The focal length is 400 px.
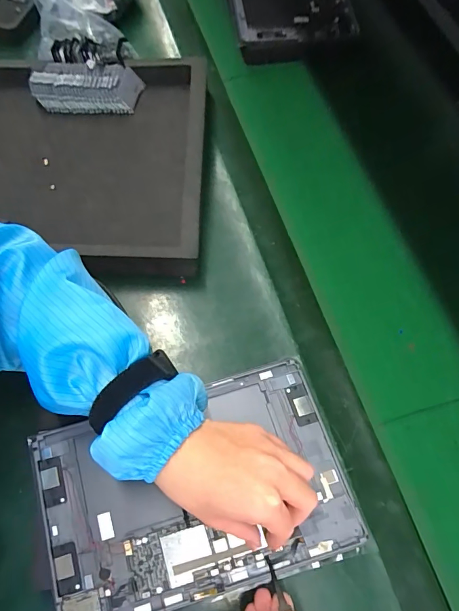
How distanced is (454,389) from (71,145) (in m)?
0.520

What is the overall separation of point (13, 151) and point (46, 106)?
0.073 meters

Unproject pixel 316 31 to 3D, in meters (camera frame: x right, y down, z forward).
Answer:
(0.119, -0.380, 0.634)

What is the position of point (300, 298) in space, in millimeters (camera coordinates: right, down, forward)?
(74, -2, 437)

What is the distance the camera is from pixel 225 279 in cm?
44.8

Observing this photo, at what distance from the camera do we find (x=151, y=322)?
1.374 feet

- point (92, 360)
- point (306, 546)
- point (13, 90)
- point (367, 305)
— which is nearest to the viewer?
point (92, 360)

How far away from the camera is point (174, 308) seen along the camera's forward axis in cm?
42.9

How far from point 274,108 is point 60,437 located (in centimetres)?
53.6

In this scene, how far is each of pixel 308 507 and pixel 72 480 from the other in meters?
0.202

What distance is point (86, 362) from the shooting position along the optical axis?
0.271 metres

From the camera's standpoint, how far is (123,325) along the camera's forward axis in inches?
11.03

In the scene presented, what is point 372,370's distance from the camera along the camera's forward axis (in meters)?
0.428

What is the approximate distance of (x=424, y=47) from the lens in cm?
59.3

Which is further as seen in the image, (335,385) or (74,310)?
(335,385)

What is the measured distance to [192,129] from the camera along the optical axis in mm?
509

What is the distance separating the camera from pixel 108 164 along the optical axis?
19.76 inches

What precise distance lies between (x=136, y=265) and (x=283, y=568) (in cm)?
31.7

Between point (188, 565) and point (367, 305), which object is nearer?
point (188, 565)

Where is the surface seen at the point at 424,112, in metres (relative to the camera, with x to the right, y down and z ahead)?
(0.271, -0.263, 0.625)

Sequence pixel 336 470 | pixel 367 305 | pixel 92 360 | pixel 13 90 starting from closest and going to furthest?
1. pixel 92 360
2. pixel 336 470
3. pixel 367 305
4. pixel 13 90

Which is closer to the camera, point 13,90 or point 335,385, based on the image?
point 335,385

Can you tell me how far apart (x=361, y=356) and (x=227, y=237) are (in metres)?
0.202
